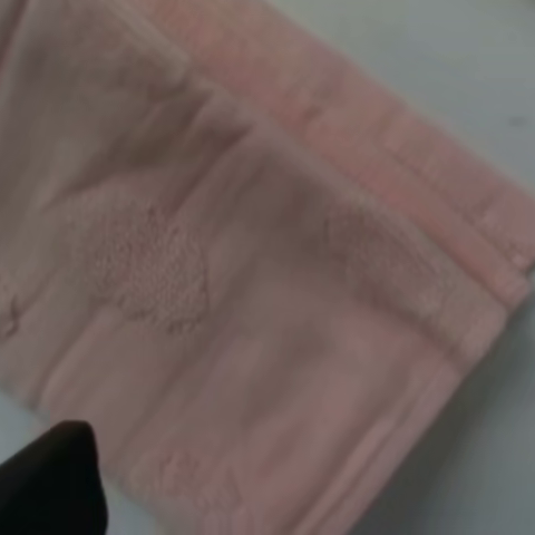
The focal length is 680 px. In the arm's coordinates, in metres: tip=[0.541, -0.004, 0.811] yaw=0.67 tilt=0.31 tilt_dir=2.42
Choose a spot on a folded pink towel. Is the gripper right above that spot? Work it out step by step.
Folded pink towel: pixel (258, 324)
Going straight down, the gripper lands at: (352, 361)
Offset right in the picture ≈ -0.025 m
Offset up in the picture ≈ 0.008 m
Picture right, in the arm's axes = (cos(yaw), sin(yaw)) = (cos(0.67), sin(0.67)) = (0.784, 0.621)
Picture up, in the arm's axes = (-sin(yaw), cos(yaw)) = (-0.621, 0.784)
Move = offset right · picture right + offset up · picture up = -0.025 · (0.784, 0.621) + 0.008 · (-0.621, 0.784) = (-0.025, -0.009) m
Goal = tip + move = (0.541, -0.004) + (-0.025, -0.009) = (0.516, -0.013) m
Distance to move = √((-0.025)² + (-0.009)²) = 0.027 m
Lined up (within 0.02 m)? 0.027 ≥ 0.02, so no
